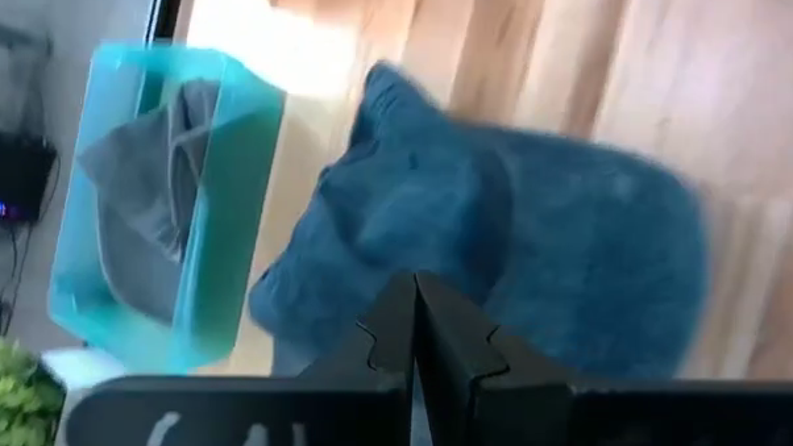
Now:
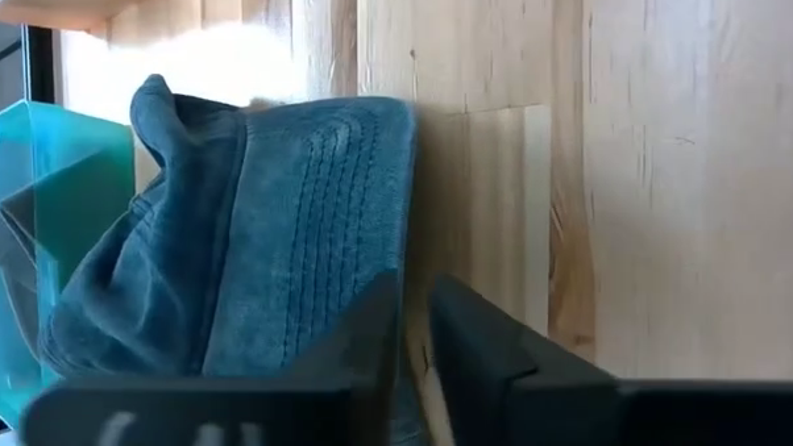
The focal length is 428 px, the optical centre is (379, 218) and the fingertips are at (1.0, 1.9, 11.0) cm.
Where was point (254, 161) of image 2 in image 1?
[528, 182]
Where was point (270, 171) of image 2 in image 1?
[551, 196]
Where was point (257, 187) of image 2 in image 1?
[539, 207]
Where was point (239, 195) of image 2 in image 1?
[517, 208]
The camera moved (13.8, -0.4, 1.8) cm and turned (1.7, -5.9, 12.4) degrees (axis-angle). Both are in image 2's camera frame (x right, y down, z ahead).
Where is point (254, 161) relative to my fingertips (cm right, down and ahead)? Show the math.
Match in image 1: (528, 182)
Lens distortion: small
With the camera's turn undone = (528, 182) rotated by (-1.7, 5.9, -12.4) degrees = (568, 156)
Disparity in x = 568 - 254 = 314 px
Pixels from centre = 568 - 379 = 189 px
Depth = (focal length * move right - pixels from centre * move ahead) / disparity = (428 * 13.8 - 189 * 1.8) / 314 = (5906.4 - 340.2) / 314 = 5566.2 / 314 = 17.7 cm
Right of the camera = (x - centre x) * depth / focal length = (254 - 379) * 17.7 / 428 = -5.2 cm
Down from the camera = (y - centre y) * depth / focal length = (161 - 218) * 17.7 / 428 = -2.4 cm
Offset = (right, down, depth) - fingertips = (-5.2, -2.4, 17.7) - (1.0, 1.9, 11.0) = (-6.2, -4.3, 6.7) cm
If I closed now, would that point be between the fingertips? no
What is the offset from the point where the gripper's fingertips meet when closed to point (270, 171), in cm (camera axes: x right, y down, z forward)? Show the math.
Match in image 1: (551, 196)
Lens distortion: small
With the camera's turn undone = (551, 196) rotated by (-1.7, 5.9, -12.4) degrees = (596, 165)
Disparity in x = 596 - 270 = 326 px
Pixels from centre = 596 - 379 = 217 px
Depth = (focal length * move right - pixels from centre * move ahead) / disparity = (428 * 13.8 - 217 * 1.8) / 326 = (5906.4 - 390.6) / 326 = 5515.8 / 326 = 16.9 cm
Right of the camera = (x - centre x) * depth / focal length = (270 - 379) * 16.9 / 428 = -4.3 cm
Down from the camera = (y - centre y) * depth / focal length = (171 - 218) * 16.9 / 428 = -1.9 cm
Offset = (right, down, depth) - fingertips = (-4.3, -1.9, 16.9) - (1.0, 1.9, 11.0) = (-5.3, -3.8, 5.9) cm
If I closed now, would that point be between the fingertips? no
